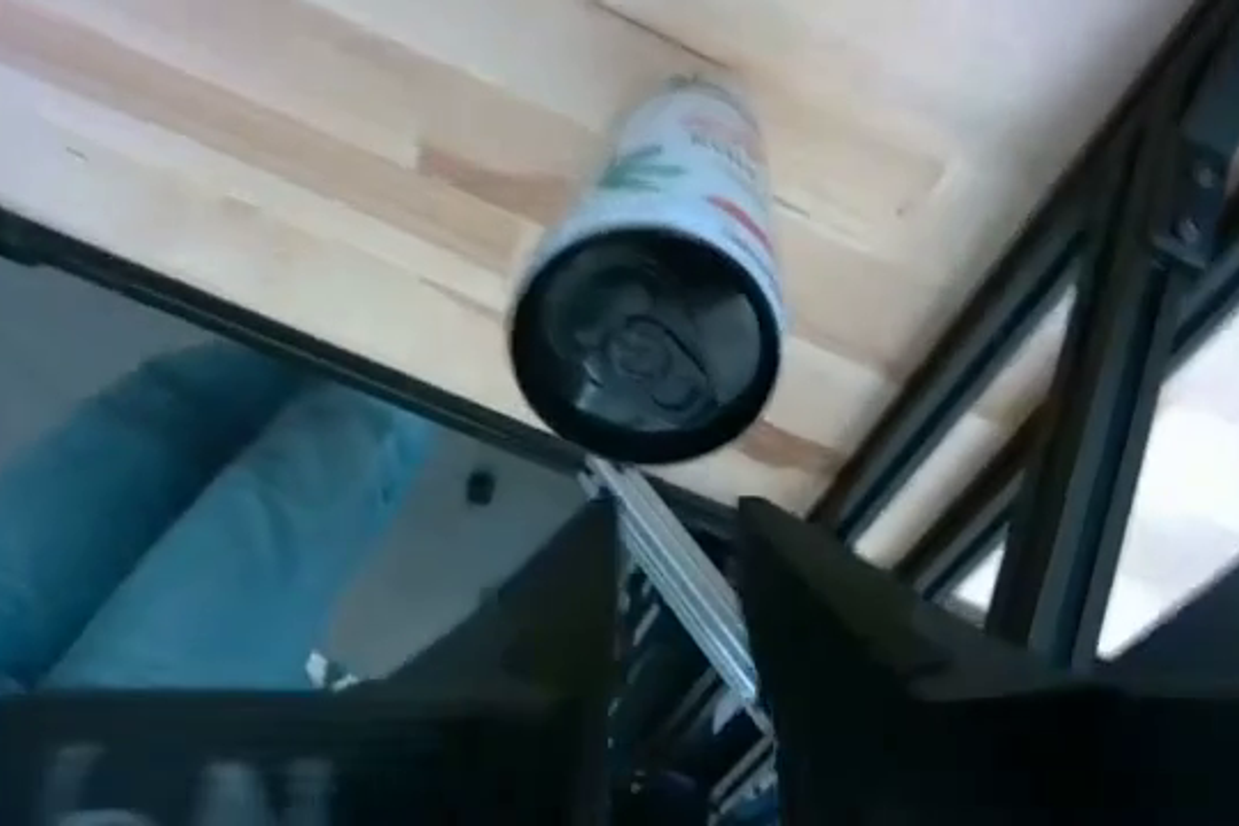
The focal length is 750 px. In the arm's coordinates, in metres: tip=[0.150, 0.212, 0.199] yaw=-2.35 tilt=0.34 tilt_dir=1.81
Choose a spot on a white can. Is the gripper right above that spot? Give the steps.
White can: pixel (650, 290)
Where the gripper would land: (722, 351)
Gap right in the picture ≈ -0.015 m
Gap up in the picture ≈ 0.012 m
Picture right, in the arm's axes = (cos(yaw), sin(yaw)) = (cos(-2.35), sin(-2.35)) = (-0.703, -0.711)
Picture up, in the arm's axes = (-sin(yaw), cos(yaw)) = (0.711, -0.703)
Move = gap right × picture right + gap up × picture up = -0.015 × (-0.703, -0.711) + 0.012 × (0.711, -0.703) = (0.019, 0.002) m
Goal = tip + move = (0.150, 0.212) + (0.019, 0.002) = (0.169, 0.214) m
Length of the move = √(0.019² + 0.002²) = 0.019 m
Lined up (within 0.02 m)? 0.019 < 0.02, so yes
